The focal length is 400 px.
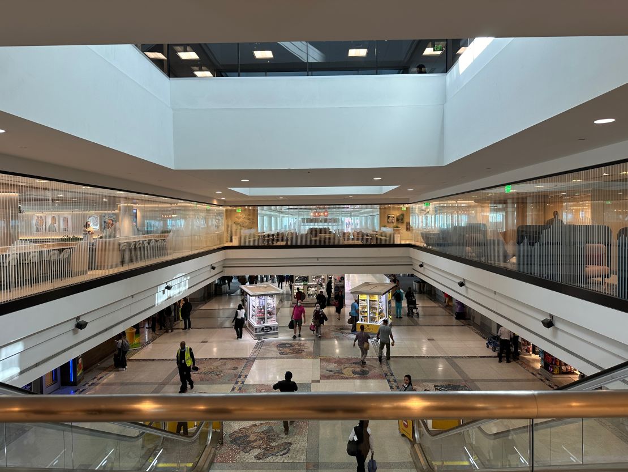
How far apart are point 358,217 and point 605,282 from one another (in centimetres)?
1690

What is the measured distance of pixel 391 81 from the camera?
8.43 m

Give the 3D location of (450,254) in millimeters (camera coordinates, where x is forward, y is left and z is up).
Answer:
(15227, -5207, -714)

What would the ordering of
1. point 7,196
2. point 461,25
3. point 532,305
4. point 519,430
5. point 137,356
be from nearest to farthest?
point 519,430, point 461,25, point 7,196, point 532,305, point 137,356

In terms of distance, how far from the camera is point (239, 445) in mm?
1708

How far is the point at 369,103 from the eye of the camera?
334 inches

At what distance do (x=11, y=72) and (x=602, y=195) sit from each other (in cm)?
856

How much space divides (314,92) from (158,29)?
605 centimetres

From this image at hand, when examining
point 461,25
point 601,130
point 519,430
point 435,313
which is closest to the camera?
point 519,430

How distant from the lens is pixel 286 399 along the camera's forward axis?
136 centimetres

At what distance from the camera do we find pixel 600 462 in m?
1.55

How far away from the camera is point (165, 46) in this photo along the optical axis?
8.46 metres

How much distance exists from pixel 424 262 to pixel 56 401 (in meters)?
19.1

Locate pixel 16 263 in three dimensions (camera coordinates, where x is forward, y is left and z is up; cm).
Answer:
(707, 529, -48)

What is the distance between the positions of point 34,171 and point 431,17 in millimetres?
7843

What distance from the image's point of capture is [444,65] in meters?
8.62

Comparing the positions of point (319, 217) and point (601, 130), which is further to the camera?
point (319, 217)

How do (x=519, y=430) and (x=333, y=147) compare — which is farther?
(x=333, y=147)

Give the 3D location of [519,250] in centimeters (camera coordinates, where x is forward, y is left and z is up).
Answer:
(970, -501, -36)

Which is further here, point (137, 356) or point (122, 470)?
point (137, 356)

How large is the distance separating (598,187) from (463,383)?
6875mm

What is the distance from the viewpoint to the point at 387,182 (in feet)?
40.0

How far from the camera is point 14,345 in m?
6.63
